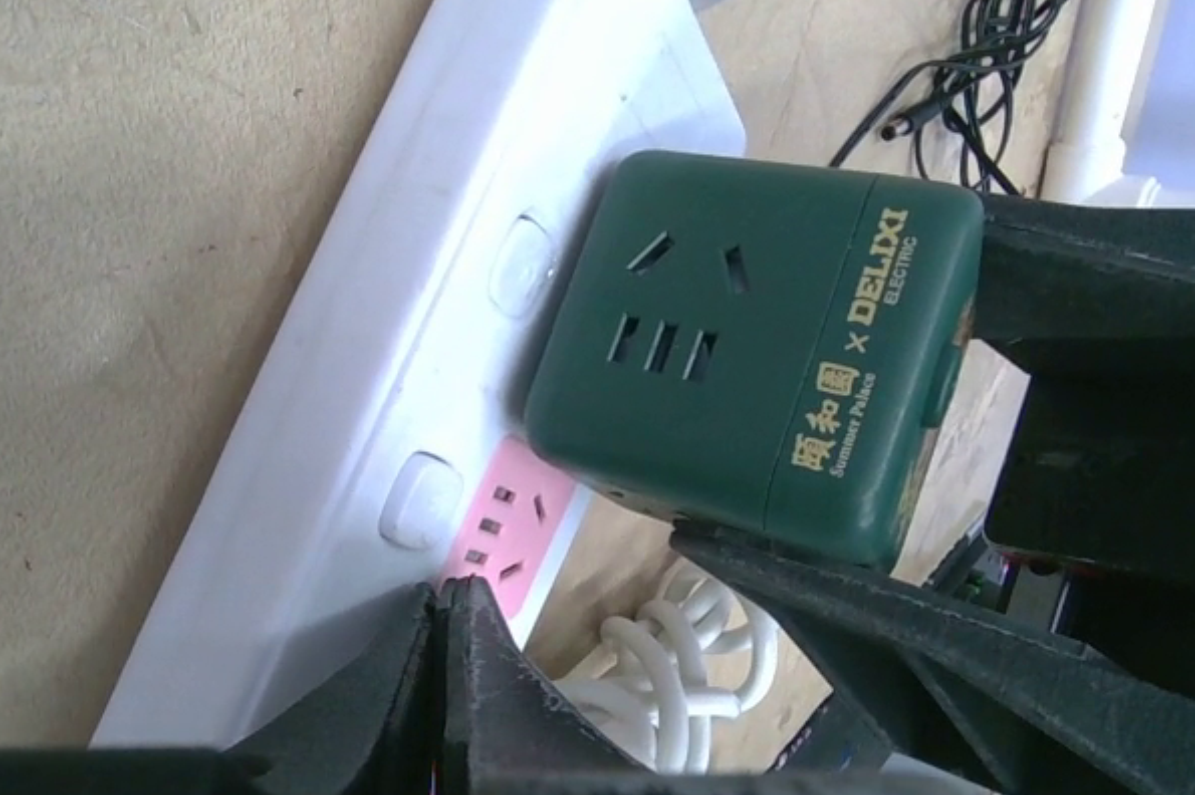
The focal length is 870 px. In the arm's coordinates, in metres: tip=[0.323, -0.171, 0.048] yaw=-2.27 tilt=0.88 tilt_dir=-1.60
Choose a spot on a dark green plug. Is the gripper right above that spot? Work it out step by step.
Dark green plug: at (752, 358)
Going straight down, the gripper lands at: (446, 586)
Error right in the image ≈ 0.025 m
Error up in the image ≈ 0.043 m
Image right, in the arm's axes = (cos(yaw), sin(yaw)) = (cos(-2.27), sin(-2.27)) = (-0.644, -0.765)
Image up, in the arm's axes = (-sin(yaw), cos(yaw)) = (0.765, -0.644)
Move = error right × image right + error up × image up = 0.025 × (-0.644, -0.765) + 0.043 × (0.765, -0.644) = (0.017, -0.047) m
Target = tip + move = (0.323, -0.171) + (0.017, -0.047) = (0.340, -0.218) m
Distance to move = √(0.017² + (-0.047)²) = 0.050 m
Lined up (within 0.02 m)? 0.050 ≥ 0.02, so no
